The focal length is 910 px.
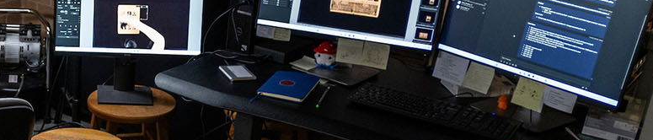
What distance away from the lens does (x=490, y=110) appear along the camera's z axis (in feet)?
9.07

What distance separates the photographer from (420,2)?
2860mm

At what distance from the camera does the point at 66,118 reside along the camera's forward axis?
13.9 ft

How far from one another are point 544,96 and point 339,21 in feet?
2.15

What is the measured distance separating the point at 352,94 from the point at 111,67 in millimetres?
1638

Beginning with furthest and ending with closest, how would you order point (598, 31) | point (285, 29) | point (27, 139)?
1. point (285, 29)
2. point (598, 31)
3. point (27, 139)

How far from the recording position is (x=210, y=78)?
2926 millimetres

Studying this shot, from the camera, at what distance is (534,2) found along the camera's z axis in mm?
2588

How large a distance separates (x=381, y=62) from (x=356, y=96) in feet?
0.92

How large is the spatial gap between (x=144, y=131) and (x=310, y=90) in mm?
788

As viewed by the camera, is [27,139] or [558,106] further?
[558,106]

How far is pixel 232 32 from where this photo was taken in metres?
3.41

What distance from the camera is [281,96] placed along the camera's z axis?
9.03ft

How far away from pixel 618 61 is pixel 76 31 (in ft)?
5.88

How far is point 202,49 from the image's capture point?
3.46 meters

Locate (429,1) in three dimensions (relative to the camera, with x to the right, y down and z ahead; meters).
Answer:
(0.30, -0.21, 2.85)

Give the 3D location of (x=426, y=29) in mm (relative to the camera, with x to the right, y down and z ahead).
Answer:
(295, -120, 2867)

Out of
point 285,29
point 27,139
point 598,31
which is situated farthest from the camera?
point 285,29

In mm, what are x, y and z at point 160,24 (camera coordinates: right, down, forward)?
(-598, -168, 3247)

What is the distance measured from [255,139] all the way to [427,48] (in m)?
0.61

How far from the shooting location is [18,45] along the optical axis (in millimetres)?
3605

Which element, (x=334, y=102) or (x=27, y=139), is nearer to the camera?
(x=27, y=139)

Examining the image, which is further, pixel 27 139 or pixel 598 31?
pixel 598 31
